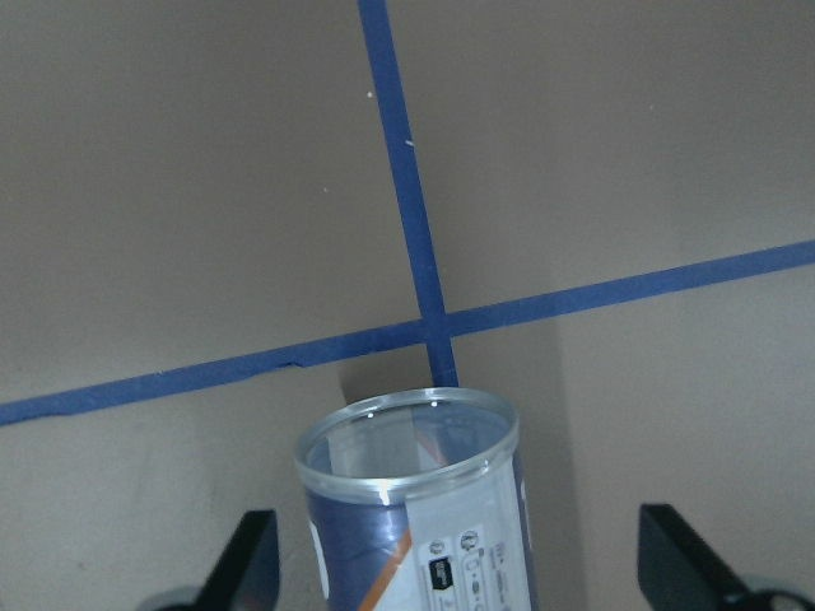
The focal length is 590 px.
The off-center distance of the tennis ball bucket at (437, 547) from the gripper centerline is 0.4 centimeters left.
To line the gripper up with the tennis ball bucket in its own frame, it must move 1.2 centimeters down.
In the pointing direction, the distance still to close between the jaws and the tennis ball bucket is 0.7 centimeters.
